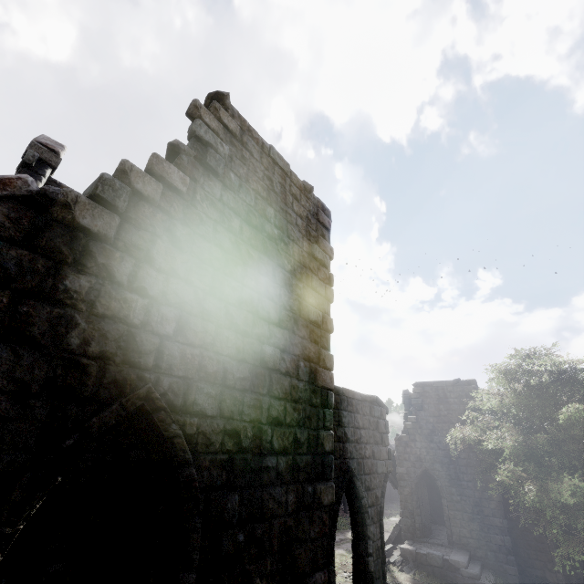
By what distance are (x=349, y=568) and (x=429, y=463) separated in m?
8.36

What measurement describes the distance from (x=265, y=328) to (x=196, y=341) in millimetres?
1419

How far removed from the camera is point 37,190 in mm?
2896

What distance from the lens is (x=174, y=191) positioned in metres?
4.27

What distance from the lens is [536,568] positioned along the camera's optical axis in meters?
16.3

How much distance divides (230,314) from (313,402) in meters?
2.57

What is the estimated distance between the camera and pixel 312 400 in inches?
225

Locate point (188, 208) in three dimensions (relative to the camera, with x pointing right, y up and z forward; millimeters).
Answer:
(-1559, 1257, 4395)

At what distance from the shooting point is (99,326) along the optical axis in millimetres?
3078

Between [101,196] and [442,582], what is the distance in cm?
2261

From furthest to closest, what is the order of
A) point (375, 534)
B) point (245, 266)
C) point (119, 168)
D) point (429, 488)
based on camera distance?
point (429, 488) > point (375, 534) > point (245, 266) > point (119, 168)

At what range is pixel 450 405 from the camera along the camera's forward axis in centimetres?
2066

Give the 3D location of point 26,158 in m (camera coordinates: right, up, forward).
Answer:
(-5.57, 2.81, 6.13)

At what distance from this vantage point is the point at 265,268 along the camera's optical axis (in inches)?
218

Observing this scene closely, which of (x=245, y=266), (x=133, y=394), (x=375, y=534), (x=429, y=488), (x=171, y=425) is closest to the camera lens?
(x=133, y=394)

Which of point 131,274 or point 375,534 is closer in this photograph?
point 131,274

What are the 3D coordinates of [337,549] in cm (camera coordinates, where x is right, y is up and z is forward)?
(283, -1613, 1827)

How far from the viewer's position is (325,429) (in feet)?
19.2

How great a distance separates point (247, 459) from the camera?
4.18 meters

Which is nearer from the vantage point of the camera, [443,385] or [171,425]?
[171,425]

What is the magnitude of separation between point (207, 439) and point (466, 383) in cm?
2204

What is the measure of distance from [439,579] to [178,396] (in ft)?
67.4

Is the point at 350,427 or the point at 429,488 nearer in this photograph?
the point at 350,427
